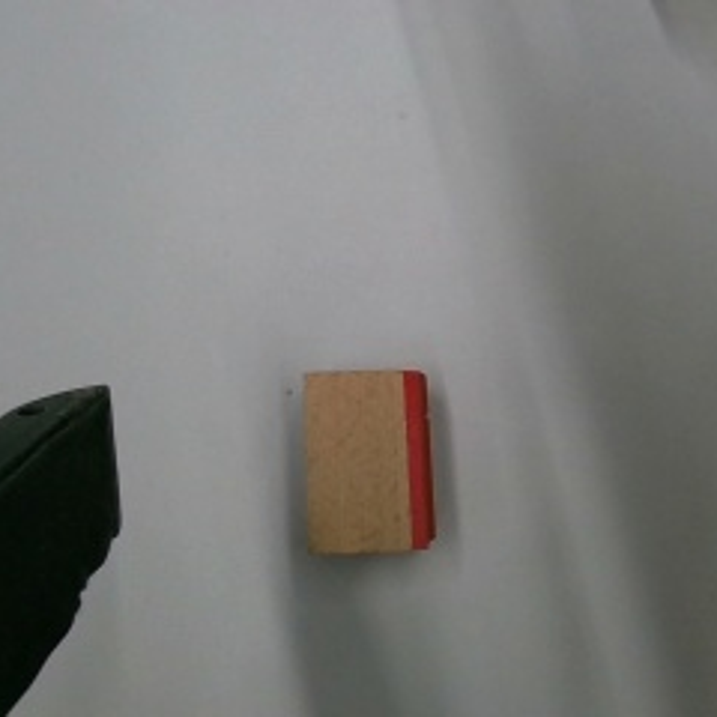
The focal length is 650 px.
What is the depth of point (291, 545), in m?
0.138
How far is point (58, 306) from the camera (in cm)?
15.0
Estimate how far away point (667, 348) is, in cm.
14.7
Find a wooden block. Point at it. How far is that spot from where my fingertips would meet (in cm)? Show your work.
Where the fingertips would meet: pixel (417, 396), depth ≈ 11.2 cm
Wooden block: pixel (368, 470), depth ≈ 12.8 cm
Ahead = object depth - fingertip depth = 12.8 - 11.2 = 1.6 cm
Right of the fingertips ≈ -0.8 cm
Down from the fingertips ≈ 1.6 cm
Total distance = √(ahead² + right² + down²) = √(1.6² + (-0.8)² + 1.6²) = 2.4 cm
